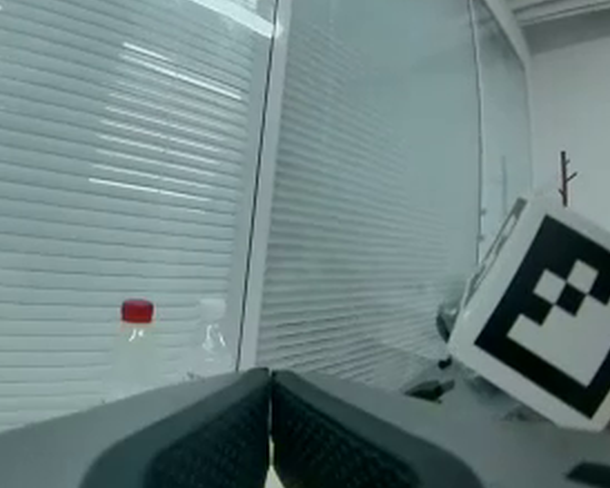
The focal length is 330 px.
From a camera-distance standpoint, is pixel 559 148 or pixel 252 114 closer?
pixel 252 114

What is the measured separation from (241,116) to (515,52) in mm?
2244

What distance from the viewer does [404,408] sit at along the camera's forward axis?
0.086 metres

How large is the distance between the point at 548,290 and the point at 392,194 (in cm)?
78.4

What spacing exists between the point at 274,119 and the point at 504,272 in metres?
0.540

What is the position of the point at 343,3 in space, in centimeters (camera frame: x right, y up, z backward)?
(10.9, 58.7, -70.7)

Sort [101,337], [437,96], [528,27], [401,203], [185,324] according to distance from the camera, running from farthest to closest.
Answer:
1. [528,27]
2. [437,96]
3. [401,203]
4. [185,324]
5. [101,337]

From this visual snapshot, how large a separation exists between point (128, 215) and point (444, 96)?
1077 mm

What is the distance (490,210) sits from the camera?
1392mm

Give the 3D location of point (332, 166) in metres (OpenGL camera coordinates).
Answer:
(0.061, 0.165, -0.704)

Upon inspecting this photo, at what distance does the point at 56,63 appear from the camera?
13.84 inches

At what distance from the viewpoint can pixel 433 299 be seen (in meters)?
1.057

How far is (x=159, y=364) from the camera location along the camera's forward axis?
327 mm

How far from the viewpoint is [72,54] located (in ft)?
1.191

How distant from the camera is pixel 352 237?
29.98 inches

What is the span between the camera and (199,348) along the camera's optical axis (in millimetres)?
361

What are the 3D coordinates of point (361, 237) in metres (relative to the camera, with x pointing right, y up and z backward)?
(0.133, 0.015, -0.785)

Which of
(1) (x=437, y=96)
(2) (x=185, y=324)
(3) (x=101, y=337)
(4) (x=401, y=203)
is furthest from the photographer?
(1) (x=437, y=96)

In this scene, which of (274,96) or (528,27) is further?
(528,27)

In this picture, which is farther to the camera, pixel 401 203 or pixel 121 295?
pixel 401 203

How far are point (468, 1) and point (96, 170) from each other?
1.763 metres

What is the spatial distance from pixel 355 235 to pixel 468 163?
736 millimetres

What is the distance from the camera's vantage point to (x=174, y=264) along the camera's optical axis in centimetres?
50.8
